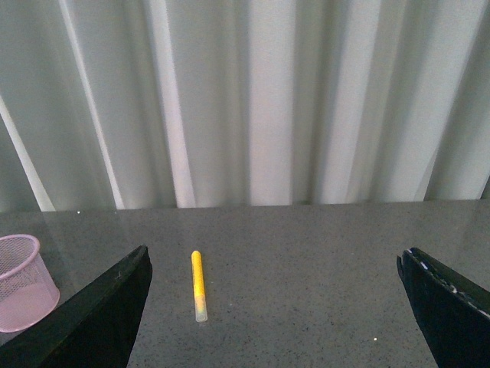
- Estimate how much forward motion is left before the fingertips draw level with the yellow pen at (197, 279). Report lengths in cm. Tell me briefly.
- 25.8 cm forward.
- Relative to the claw's center line in the wrist camera, how far up or down is the yellow pen at (197, 279)? Report lengths in cm. Tell me briefly.
- A correction of 28.6 cm down.
- Sideways, where's the yellow pen at (197, 279) compared to the fingertips? Report lengths in cm. Tell me briefly.
- Maybe 8.2 cm left.
